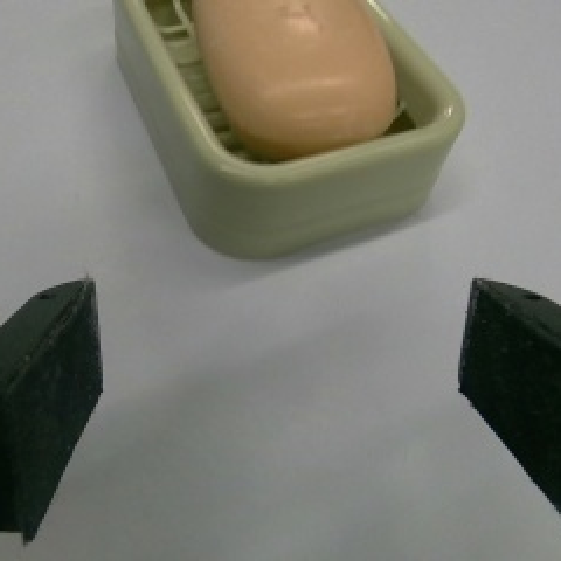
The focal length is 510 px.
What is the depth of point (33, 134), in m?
0.177
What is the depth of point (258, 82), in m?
0.141
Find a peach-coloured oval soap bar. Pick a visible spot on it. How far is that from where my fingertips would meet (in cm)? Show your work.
Where the fingertips would meet: at (270, 314), depth: about 11.4 cm
Peach-coloured oval soap bar: at (298, 61), depth: about 14.1 cm
Ahead = object depth - fingertip depth = 14.1 - 11.4 = 2.7 cm
Right of the fingertips: about 1.0 cm
Down from the fingertips: about -6.9 cm
Distance = sqrt(ahead^2 + right^2 + down^2) = sqrt(2.7^2 + 1.0^2 + (-6.9)^2) = 7.5 cm
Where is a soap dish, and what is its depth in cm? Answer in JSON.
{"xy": [262, 206], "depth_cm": 13.7}
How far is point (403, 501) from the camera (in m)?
0.121
